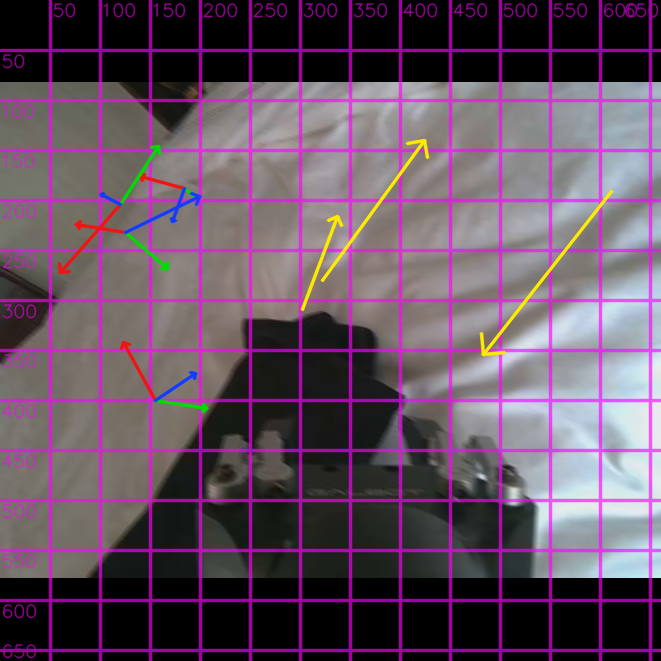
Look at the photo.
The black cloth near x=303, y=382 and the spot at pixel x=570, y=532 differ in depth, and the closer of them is the spot at pixel x=570, y=532.
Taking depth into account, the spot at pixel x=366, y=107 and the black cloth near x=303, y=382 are 43cm apart.
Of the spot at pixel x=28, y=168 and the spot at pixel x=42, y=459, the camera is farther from the spot at pixel x=28, y=168.
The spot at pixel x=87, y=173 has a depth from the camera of 313cm.
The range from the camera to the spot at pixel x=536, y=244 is 27cm.
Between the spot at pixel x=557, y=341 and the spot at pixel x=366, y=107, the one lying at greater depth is the spot at pixel x=366, y=107.
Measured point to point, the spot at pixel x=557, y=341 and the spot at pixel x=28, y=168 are 369cm apart.
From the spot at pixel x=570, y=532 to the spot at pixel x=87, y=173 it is 374cm.
